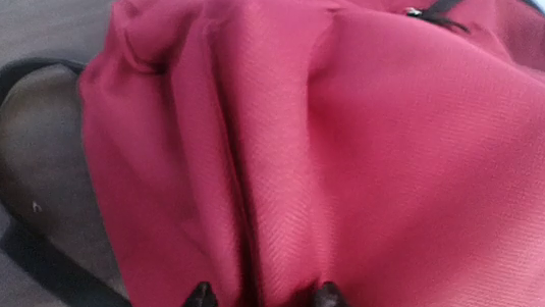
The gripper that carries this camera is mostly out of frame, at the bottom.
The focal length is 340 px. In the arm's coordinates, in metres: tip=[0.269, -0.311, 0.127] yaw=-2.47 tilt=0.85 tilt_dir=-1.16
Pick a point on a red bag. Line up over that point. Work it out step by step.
Red bag: at (434, 119)
Spot straight below the gripper: (264, 298)
Offset right in the picture ≈ 0.050 m
Offset up in the picture ≈ 0.053 m
Picture right, in the arm's axes = (cos(yaw), sin(yaw)) = (cos(-2.47), sin(-2.47)) = (-0.783, -0.622)
Picture up, in the arm's axes = (-sin(yaw), cos(yaw)) = (0.622, -0.783)
Move = offset right × picture right + offset up × picture up = 0.050 × (-0.783, -0.622) + 0.053 × (0.622, -0.783) = (-0.006, -0.073) m
Goal = tip + move = (0.269, -0.311) + (-0.006, -0.073) = (0.263, -0.384) m
Distance to move = √((-0.006)² + (-0.073)²) = 0.073 m
Lined up already (within 0.02 m)? 0.073 ≥ 0.02, so no
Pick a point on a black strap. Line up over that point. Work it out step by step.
Black strap: at (52, 268)
Spot straight below the gripper: (264, 298)
Offset right in the picture ≈ -0.099 m
Offset up in the picture ≈ -0.007 m, after correcting for the viewing angle (in raw pixels, the point is above the landing spot)
Picture right, in the arm's axes = (cos(yaw), sin(yaw)) = (cos(-2.47), sin(-2.47)) = (-0.783, -0.622)
Picture up, in the arm's axes = (-sin(yaw), cos(yaw)) = (0.622, -0.783)
Move = offset right × picture right + offset up × picture up = -0.099 × (-0.783, -0.622) + (-0.007) × (0.622, -0.783) = (0.073, 0.067) m
Goal = tip + move = (0.269, -0.311) + (0.073, 0.067) = (0.342, -0.244) m
Distance to move = √(0.073² + 0.067²) = 0.099 m
Lined up already (within 0.02 m)? 0.099 ≥ 0.02, so no
